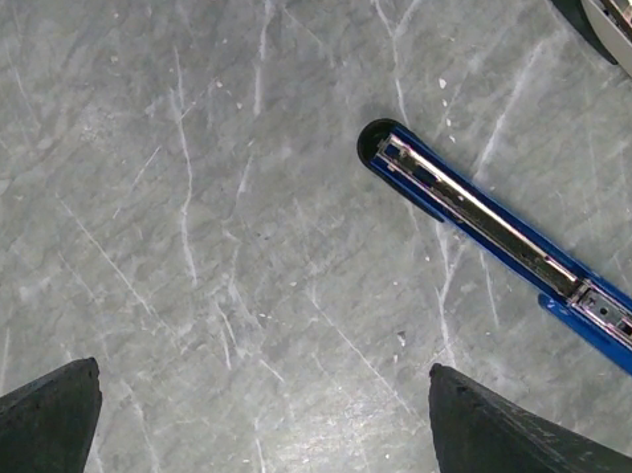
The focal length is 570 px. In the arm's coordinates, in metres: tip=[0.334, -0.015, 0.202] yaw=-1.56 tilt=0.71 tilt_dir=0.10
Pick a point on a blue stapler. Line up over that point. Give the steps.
Blue stapler: pixel (559, 277)
Where the gripper would land: (300, 278)
Offset right in the picture ≈ 0.139 m
Offset up in the picture ≈ 0.007 m
Picture right, in the arm's axes = (cos(yaw), sin(yaw)) = (cos(-1.56), sin(-1.56)) = (0.011, -1.000)
Picture up, in the arm's axes = (-sin(yaw), cos(yaw)) = (1.000, 0.011)
Move = offset right × picture right + offset up × picture up = 0.139 × (0.011, -1.000) + 0.007 × (1.000, 0.011) = (0.009, -0.139) m
Target = tip + move = (0.334, -0.015) + (0.009, -0.139) = (0.343, -0.154) m
Distance to move = √(0.009² + (-0.139)²) = 0.139 m
Lined up to begin with (within 0.02 m)? 0.139 ≥ 0.02, so no
